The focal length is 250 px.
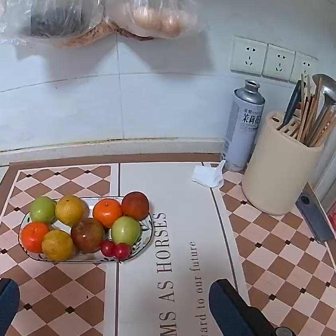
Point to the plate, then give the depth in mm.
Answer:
(147, 239), 446 mm

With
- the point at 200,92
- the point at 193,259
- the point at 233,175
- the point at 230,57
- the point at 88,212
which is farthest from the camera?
the point at 233,175

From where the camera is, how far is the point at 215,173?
62.6 centimetres

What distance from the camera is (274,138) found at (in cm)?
46.6

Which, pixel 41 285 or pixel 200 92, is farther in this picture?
pixel 200 92

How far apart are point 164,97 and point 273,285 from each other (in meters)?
0.481

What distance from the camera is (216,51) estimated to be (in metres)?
0.520

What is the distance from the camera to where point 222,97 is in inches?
23.83

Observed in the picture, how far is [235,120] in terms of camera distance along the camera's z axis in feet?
1.883

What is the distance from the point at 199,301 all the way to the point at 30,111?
22.66 inches

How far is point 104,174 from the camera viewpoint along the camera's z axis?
0.602 meters

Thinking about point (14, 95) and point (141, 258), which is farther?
point (14, 95)

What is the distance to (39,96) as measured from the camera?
0.520 m

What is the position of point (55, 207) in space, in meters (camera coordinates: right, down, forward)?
(-0.225, 0.076, 0.450)

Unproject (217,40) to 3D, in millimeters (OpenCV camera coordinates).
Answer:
(125, -291, 500)

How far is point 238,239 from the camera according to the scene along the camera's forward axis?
1.620 ft

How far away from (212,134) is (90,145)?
335 millimetres

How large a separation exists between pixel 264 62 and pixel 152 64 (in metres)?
0.275
